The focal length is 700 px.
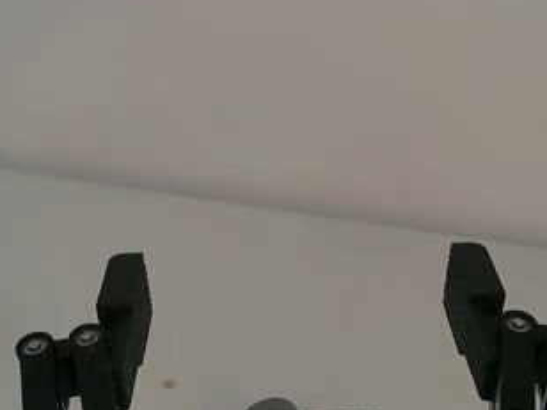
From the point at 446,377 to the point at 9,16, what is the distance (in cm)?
35.2

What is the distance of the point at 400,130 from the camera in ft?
1.394

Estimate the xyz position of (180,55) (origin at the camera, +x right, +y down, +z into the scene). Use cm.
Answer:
(-5.9, -9.4, 43.8)

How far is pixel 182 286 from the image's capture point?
0.410 metres

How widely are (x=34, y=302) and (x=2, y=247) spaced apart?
0.061 meters

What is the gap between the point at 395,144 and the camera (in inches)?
16.96

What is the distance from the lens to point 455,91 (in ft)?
1.321

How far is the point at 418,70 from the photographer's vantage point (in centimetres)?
40.2

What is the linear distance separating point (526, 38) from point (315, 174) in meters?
0.154

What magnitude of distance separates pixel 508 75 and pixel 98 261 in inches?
10.37

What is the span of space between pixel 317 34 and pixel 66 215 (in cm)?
20.2

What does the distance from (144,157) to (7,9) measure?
0.432 feet

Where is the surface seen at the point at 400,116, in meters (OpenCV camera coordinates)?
(0.076, -0.054, 0.420)

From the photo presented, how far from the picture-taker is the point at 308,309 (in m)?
0.398

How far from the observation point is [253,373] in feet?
1.172

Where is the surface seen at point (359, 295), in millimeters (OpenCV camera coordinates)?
(50, 53, 408)

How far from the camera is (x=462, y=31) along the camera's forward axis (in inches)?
15.11

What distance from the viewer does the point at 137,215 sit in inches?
18.26
